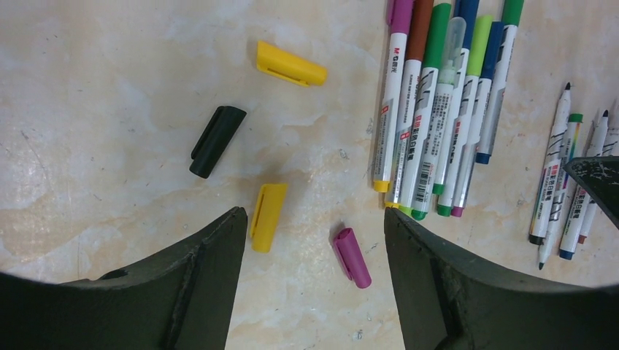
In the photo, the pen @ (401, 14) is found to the right of the gripper.
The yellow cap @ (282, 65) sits 8 cm from the gripper's fingertips.
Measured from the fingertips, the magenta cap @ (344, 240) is 6 cm away.
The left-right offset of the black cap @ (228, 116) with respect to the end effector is 4 cm to the left.
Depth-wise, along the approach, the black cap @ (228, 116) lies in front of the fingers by 5 cm.
